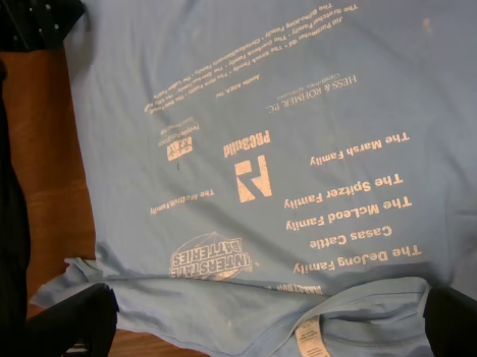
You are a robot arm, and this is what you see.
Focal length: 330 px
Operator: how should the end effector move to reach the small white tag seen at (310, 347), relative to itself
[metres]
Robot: right 0.034; down 0.180; forward 0.129
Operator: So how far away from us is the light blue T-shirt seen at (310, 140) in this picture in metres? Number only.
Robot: 0.306
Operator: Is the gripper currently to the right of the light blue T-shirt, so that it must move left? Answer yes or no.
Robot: no
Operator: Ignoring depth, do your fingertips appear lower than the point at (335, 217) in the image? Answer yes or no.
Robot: yes
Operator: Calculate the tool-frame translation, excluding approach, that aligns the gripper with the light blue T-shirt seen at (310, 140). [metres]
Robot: right 0.036; down 0.021
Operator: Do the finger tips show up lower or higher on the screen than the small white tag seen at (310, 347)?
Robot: higher
